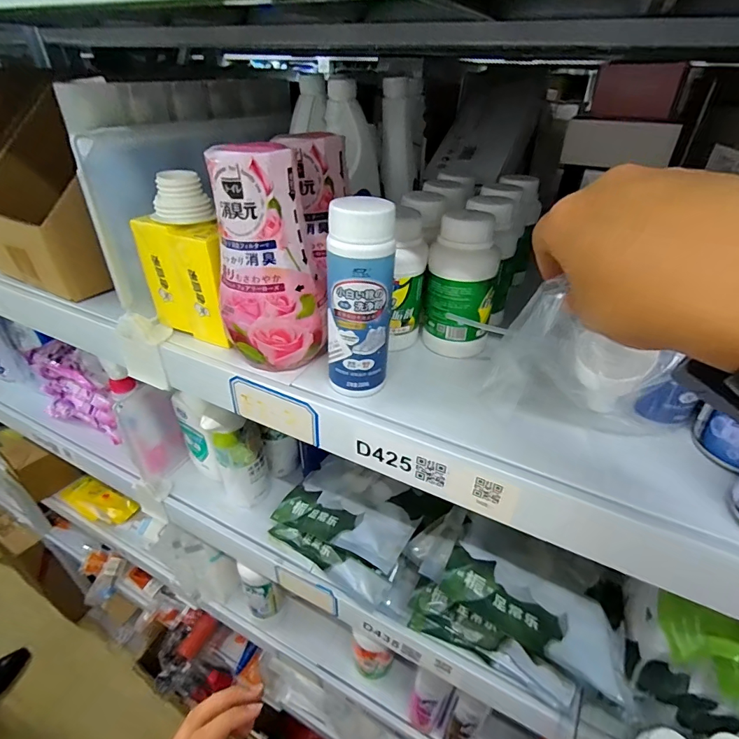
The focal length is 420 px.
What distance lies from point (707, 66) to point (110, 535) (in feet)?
4.069

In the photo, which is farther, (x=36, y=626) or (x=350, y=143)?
(x=36, y=626)

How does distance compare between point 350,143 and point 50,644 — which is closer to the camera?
point 350,143

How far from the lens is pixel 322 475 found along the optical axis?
0.570 meters

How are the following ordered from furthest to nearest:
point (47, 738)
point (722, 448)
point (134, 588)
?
1. point (47, 738)
2. point (134, 588)
3. point (722, 448)

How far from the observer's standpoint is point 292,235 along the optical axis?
31.9 cm

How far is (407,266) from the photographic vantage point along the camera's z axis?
35.7cm

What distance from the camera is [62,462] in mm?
930

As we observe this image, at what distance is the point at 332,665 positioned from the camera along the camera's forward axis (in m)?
0.697

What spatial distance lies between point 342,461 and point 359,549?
0.460ft

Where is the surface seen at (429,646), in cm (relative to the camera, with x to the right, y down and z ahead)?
(6.7, 31.1, 47.3)

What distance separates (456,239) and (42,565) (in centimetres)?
164.5

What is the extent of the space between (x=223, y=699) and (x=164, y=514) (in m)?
0.364

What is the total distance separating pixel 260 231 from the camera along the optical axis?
30.5 cm

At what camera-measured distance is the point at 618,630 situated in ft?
1.297

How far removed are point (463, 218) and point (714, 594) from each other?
302mm

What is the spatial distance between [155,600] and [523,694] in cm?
96.6

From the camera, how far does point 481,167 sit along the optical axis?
0.539 metres

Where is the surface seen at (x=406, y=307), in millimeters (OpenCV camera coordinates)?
(34, -56, 380)

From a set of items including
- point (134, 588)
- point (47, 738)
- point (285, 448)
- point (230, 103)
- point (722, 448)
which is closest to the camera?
point (722, 448)

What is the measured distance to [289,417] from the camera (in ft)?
1.211

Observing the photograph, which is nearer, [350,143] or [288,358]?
[288,358]

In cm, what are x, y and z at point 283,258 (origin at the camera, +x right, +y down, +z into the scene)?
(-6.5, -8.4, 32.0)
